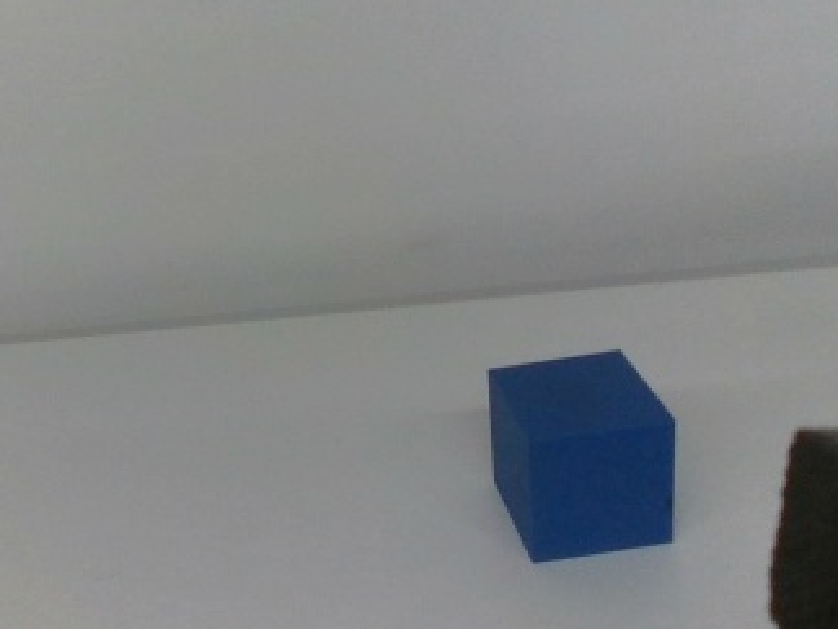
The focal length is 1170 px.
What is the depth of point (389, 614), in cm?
38.9
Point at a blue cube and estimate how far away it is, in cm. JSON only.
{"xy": [580, 456], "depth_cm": 39.0}
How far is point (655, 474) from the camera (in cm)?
39.4
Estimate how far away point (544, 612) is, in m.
0.383
